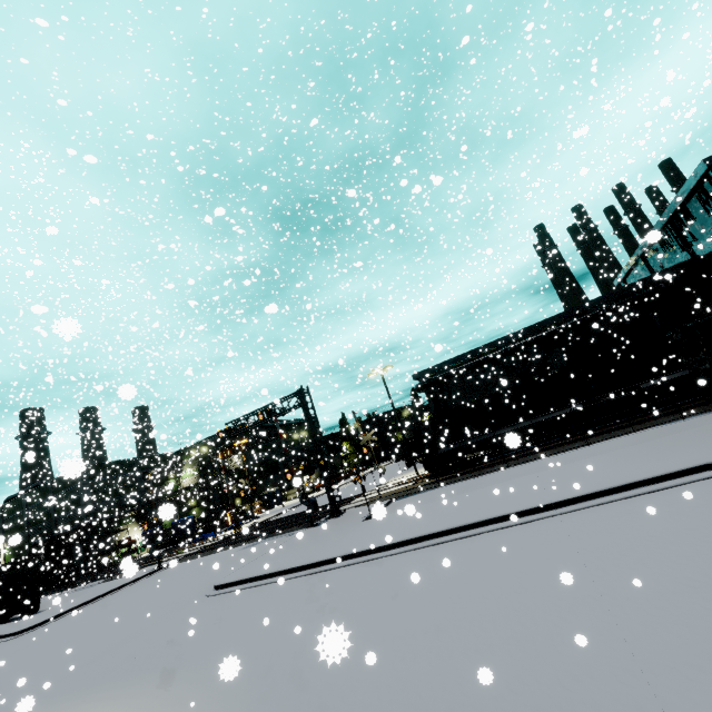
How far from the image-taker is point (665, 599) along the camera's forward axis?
5203 mm

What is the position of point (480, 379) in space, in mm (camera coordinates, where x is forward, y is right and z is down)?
(43062, 15005, 2893)

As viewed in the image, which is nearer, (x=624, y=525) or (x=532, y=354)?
(x=624, y=525)

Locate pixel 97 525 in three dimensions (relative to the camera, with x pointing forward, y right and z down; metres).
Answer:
(50.88, -36.96, 24.25)

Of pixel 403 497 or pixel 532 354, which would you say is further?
pixel 532 354

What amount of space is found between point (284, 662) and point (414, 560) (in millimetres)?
4666

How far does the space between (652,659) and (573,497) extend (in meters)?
6.84

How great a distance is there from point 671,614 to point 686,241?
44.6 meters

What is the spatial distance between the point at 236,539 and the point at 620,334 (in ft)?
124

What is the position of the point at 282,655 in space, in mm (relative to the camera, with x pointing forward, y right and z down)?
(7512, -1561, 6326)

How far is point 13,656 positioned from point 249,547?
11764 millimetres

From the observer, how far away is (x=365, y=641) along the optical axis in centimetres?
691

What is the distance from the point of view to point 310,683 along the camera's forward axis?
20.1 feet

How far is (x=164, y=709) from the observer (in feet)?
22.9

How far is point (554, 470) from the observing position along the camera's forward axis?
1488 cm

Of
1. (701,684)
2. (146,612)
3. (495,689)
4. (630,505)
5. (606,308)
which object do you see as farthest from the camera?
(606,308)

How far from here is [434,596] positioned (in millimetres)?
7793

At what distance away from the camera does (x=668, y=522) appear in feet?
24.7

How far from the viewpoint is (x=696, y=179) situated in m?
28.8

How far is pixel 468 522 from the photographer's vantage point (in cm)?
1142

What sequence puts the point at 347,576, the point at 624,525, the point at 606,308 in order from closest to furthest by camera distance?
the point at 624,525 → the point at 347,576 → the point at 606,308

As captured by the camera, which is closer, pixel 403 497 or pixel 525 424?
pixel 403 497

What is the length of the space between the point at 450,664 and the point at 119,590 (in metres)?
29.8
